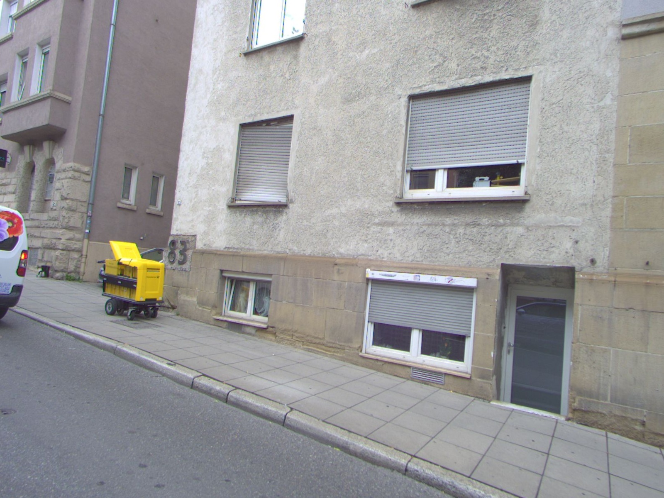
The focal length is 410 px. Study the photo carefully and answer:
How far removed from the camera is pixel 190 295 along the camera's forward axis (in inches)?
354

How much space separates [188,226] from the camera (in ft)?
30.8

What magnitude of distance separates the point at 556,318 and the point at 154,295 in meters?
7.30

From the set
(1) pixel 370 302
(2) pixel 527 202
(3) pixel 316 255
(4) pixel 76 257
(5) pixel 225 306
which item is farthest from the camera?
(4) pixel 76 257

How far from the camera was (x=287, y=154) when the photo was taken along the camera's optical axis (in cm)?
810

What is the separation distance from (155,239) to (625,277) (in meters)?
14.1

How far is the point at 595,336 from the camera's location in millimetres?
4789

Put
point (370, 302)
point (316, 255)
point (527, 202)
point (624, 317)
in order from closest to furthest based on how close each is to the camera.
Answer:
point (624, 317) < point (527, 202) < point (370, 302) < point (316, 255)

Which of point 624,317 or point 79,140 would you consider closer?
point 624,317

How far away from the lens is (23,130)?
13.7 m

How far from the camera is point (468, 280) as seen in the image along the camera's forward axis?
18.7ft

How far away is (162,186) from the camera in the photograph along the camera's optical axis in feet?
49.6

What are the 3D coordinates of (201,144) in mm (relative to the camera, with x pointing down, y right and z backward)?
(-2267, -2939, -9446)

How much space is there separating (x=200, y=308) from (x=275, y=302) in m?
2.11

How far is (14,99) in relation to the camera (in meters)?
14.6

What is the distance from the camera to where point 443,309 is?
590cm

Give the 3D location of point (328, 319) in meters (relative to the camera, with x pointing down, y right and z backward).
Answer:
(1.16, -0.06, -6.92)

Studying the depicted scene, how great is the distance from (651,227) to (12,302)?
8866 mm

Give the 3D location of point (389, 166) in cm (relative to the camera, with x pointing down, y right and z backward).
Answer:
(-130, 95, -669)

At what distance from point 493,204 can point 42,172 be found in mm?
14502

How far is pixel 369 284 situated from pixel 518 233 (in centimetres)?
238

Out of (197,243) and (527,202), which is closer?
(527,202)

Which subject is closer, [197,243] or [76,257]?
[197,243]
